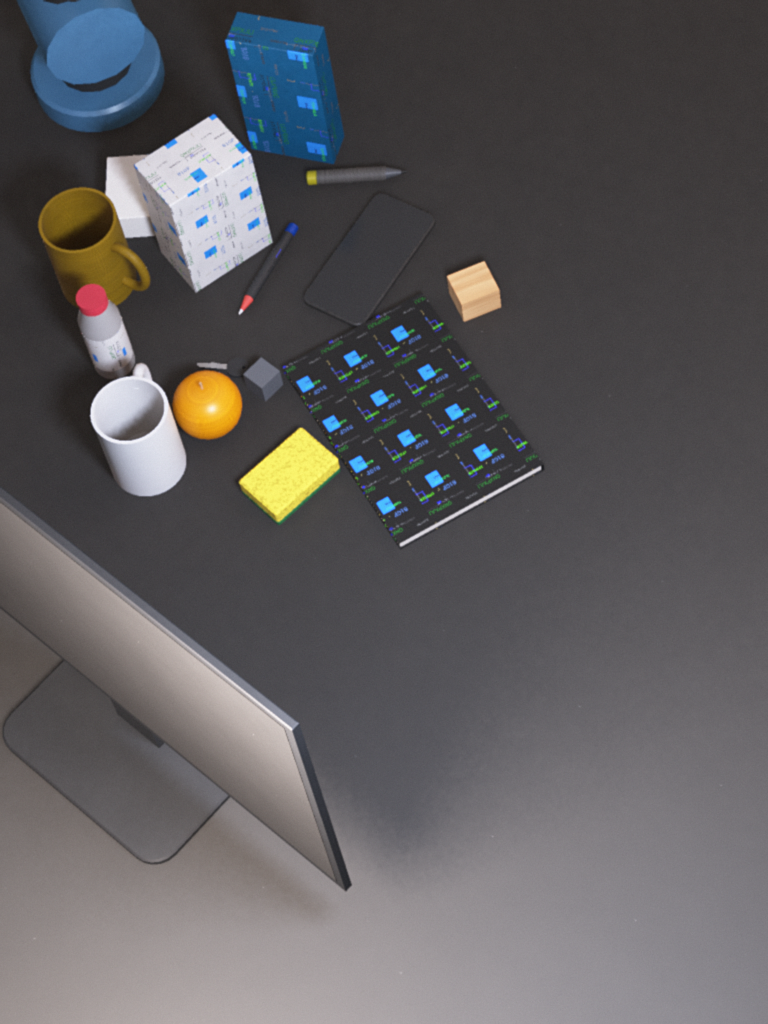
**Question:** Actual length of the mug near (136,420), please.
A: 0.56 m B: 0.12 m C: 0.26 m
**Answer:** B: 0.12 m

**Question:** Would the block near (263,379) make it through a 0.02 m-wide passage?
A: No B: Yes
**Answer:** A: No

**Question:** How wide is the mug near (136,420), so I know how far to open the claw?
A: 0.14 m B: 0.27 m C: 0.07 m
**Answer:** C: 0.07 m

